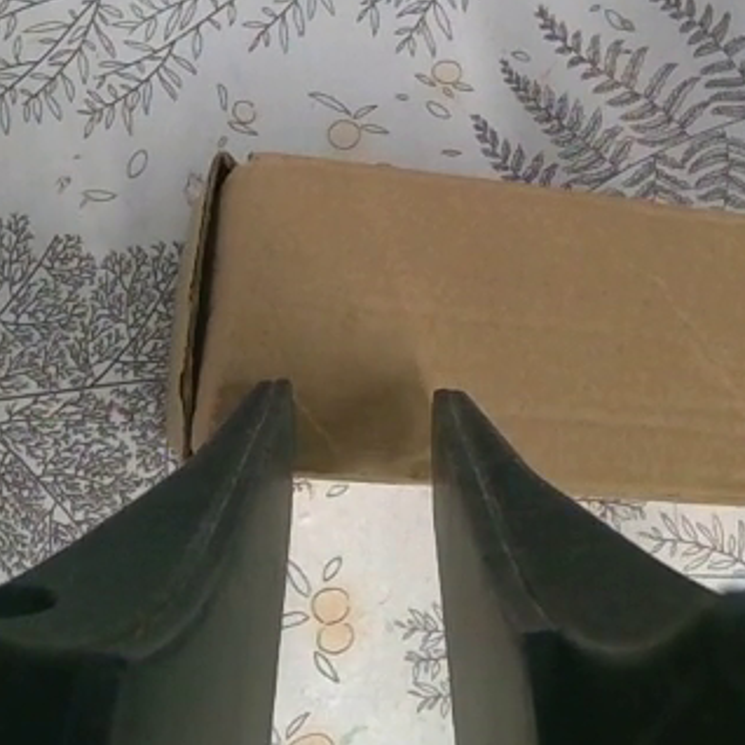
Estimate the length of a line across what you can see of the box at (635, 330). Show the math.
Actual span ≈ 5.0 cm
Opposite edges: (616, 494), (650, 204)
Span in the image = √((650 − 616)² + (494 − 204)²) = 292 px
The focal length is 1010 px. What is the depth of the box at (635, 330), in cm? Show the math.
Depth = focal length × actual span / span in the image = 1010 × 5.0 / 292 = 17.3 cm
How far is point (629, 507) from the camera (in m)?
0.271
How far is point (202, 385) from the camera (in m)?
0.154
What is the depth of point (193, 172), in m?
0.255
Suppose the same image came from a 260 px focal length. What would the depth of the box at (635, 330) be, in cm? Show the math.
Depth = focal length × actual span / span in the image = 260 × 5.0 / 292 = 4.5 cm
